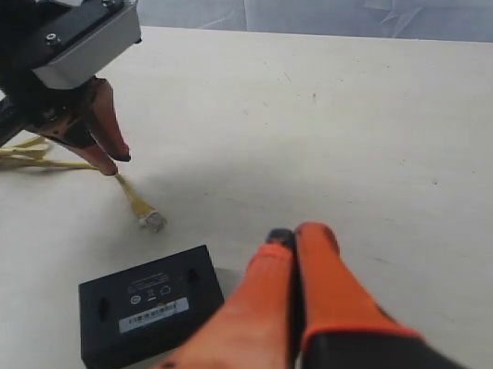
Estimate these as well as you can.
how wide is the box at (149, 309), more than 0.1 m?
no
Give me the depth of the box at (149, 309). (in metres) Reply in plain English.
Approximately 0.280 m.
